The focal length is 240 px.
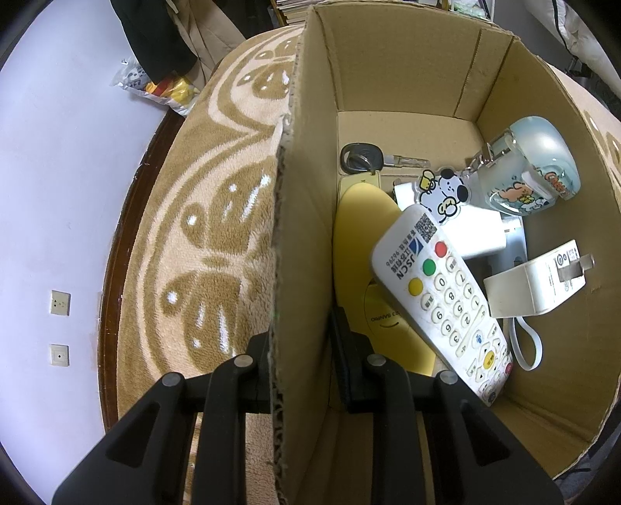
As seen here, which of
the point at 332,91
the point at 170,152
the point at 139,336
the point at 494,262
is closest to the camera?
the point at 494,262

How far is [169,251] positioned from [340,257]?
18.1 cm

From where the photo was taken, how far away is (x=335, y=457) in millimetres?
127

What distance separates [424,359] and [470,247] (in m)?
0.064

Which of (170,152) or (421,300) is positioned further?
(170,152)

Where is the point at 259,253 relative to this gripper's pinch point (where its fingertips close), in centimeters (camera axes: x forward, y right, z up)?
(5.2, -3.6, 3.5)

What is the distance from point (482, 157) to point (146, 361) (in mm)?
317

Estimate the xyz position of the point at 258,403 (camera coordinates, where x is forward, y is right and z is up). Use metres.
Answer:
(0.063, -0.015, -0.047)

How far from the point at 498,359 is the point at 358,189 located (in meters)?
0.137

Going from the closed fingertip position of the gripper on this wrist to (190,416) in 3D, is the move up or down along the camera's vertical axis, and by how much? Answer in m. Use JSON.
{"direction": "down", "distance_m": 0.019}

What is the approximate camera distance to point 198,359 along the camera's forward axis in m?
0.181

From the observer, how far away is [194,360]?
0.596 ft

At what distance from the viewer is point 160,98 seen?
0.696 meters

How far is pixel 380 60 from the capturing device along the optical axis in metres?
0.124

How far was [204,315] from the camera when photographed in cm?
18.9

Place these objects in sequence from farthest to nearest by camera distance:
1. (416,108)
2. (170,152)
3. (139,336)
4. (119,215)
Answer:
1. (119,215)
2. (170,152)
3. (139,336)
4. (416,108)

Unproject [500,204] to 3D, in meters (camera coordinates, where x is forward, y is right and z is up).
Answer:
(0.092, 0.099, 0.025)

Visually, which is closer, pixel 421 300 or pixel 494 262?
pixel 421 300

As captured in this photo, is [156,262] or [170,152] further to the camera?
[170,152]

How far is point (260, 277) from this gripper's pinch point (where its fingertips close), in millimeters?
59

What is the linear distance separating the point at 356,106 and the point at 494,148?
0.442 feet

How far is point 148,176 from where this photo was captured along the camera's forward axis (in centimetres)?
86.9

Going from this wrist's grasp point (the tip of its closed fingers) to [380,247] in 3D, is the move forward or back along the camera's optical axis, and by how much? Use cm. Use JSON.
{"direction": "back", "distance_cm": 3.9}

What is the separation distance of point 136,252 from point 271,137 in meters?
0.204

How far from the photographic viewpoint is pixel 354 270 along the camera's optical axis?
0.403ft

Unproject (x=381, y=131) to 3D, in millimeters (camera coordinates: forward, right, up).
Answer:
(174, 61, 102)

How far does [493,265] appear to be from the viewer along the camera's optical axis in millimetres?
117
